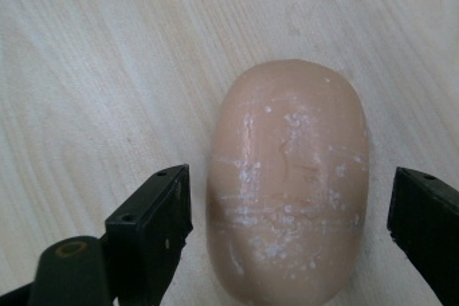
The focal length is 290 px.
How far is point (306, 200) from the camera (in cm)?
9.9
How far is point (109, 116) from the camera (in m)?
0.12
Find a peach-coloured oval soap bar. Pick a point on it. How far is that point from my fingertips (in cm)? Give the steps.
Where the fingertips would meet: at (284, 183), depth: about 11.2 cm
Peach-coloured oval soap bar: at (287, 172), depth: about 9.9 cm
Forward = object depth - fingertip depth = 9.9 - 11.2 = -1.3 cm
Right of the fingertips: about 0.0 cm
Down from the fingertips: about -0.5 cm
Total distance = sqrt(forward^2 + right^2 + down^2) = sqrt((-1.3)^2 + 0.0^2 + (-0.5)^2) = 1.4 cm
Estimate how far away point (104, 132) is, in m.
0.12
